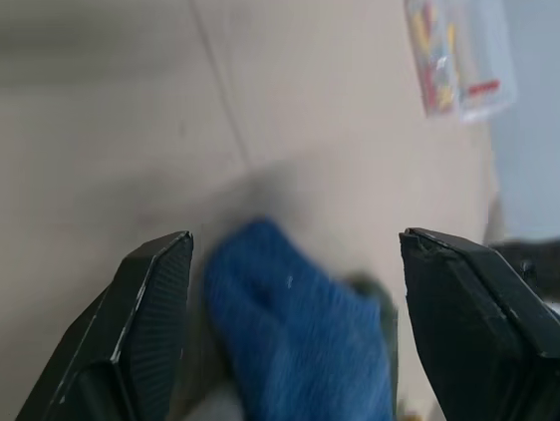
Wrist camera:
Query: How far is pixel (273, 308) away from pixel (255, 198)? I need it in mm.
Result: 44 mm
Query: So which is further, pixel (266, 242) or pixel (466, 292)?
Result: pixel (266, 242)
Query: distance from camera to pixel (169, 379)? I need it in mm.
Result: 78 mm
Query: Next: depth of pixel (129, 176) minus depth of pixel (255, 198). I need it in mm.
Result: -40 mm
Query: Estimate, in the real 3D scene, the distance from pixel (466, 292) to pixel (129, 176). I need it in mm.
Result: 87 mm
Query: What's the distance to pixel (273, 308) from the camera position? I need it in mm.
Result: 121 mm
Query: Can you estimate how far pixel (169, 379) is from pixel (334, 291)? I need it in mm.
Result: 69 mm
